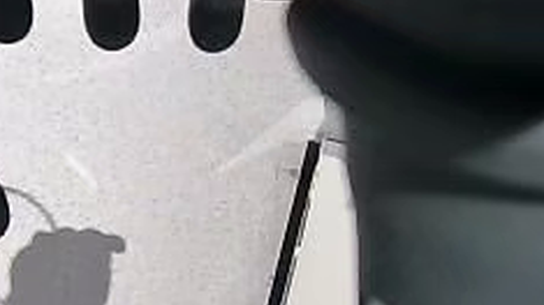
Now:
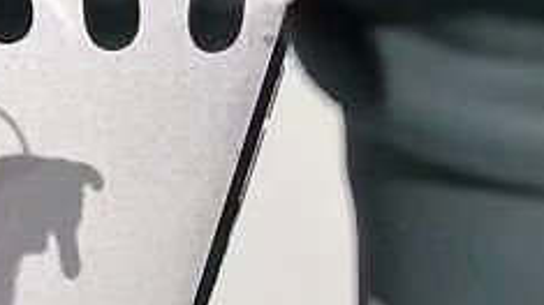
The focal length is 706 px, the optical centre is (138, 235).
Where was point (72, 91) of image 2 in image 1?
[113, 232]
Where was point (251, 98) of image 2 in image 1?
[280, 226]
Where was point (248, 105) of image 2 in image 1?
[278, 233]
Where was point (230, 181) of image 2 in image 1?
out of view
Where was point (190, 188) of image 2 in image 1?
out of view
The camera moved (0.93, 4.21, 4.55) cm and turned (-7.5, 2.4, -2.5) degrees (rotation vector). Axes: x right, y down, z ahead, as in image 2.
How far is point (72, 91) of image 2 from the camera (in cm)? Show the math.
Same point in image 1: (113, 232)
Lens distortion: small
Without the rotation = (113, 232) rotated by (7.5, -2.4, 2.5) degrees = (85, 137)
Shift in y = 137 - 91 = 46 px
Pixels from centre = 137 - 235 = -98 px
Depth = (focal length * move down - pixels from centre * move ahead) / shift = (706 * 4.21 - (-98) * 4.55) / 46 = (2972.26 - (-445.9)) / 46 = 3418.16 / 46 = 74.3 cm
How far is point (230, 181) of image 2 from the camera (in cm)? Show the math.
Same point in image 1: out of view, so can't triangulate
Estimated depth ~ 82.3 cm
